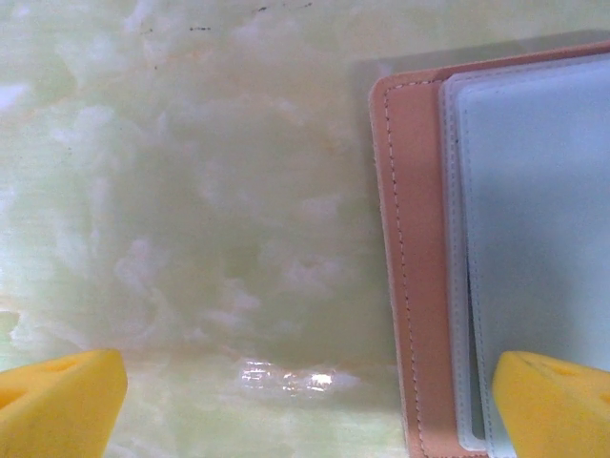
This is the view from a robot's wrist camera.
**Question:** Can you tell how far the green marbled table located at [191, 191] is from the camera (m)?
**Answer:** approximately 0.103 m

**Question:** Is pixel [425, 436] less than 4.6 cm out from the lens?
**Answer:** no

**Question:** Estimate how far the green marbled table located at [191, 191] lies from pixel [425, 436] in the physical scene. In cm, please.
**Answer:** approximately 9.4 cm

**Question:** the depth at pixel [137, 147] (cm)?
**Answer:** approximately 10.3 cm

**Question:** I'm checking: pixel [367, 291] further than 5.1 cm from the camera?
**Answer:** yes

